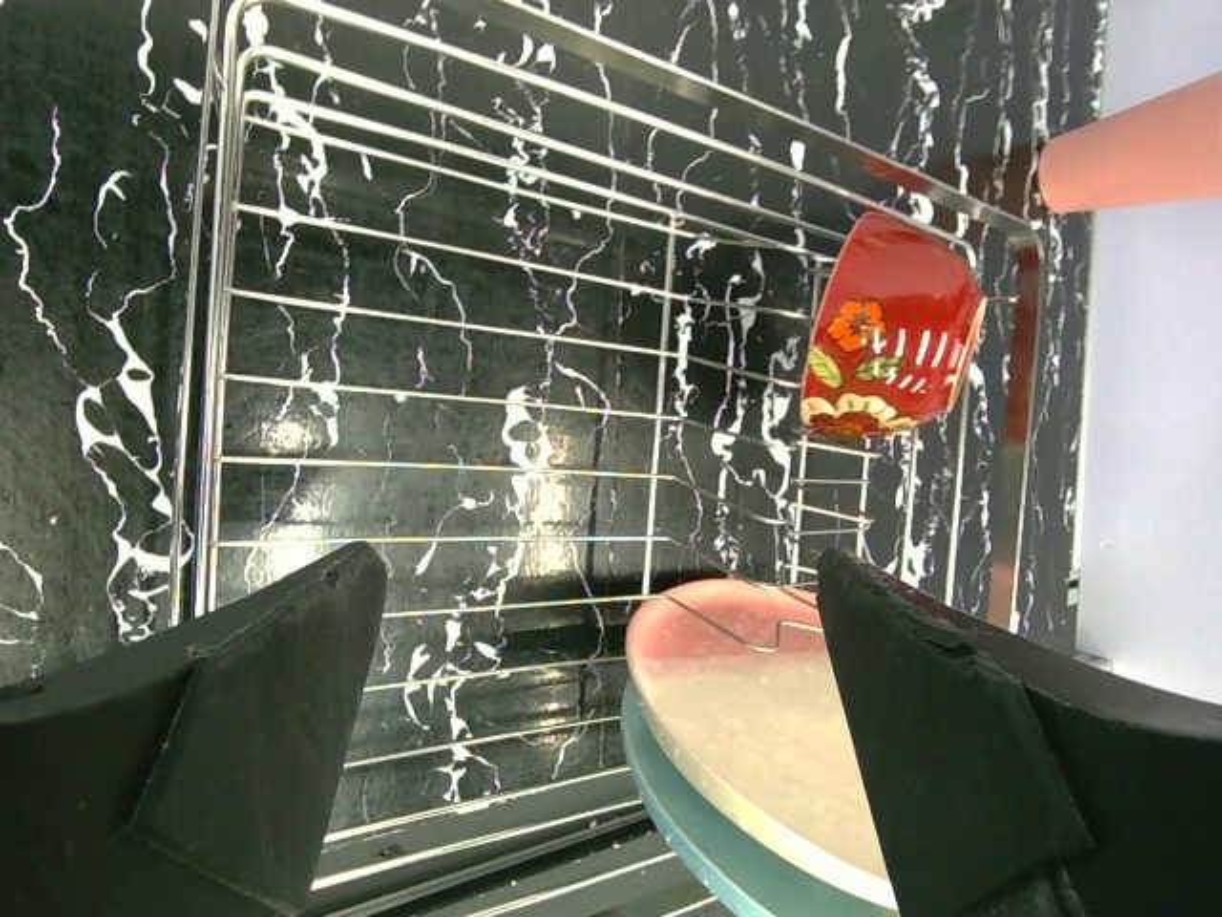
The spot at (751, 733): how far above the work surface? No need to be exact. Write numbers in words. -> Four inches
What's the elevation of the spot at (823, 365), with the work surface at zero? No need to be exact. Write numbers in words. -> Three inches
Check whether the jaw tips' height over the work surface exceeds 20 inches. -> Nope
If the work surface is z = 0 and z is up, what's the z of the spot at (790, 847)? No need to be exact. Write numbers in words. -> Six inches
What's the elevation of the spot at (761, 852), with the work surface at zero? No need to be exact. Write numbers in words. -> Six inches
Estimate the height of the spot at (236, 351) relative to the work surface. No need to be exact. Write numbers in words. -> Zero inches
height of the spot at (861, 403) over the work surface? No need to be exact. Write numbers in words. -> Four inches
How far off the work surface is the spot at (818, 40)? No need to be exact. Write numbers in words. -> Zero inches
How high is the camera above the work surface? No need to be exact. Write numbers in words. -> Thirteen inches
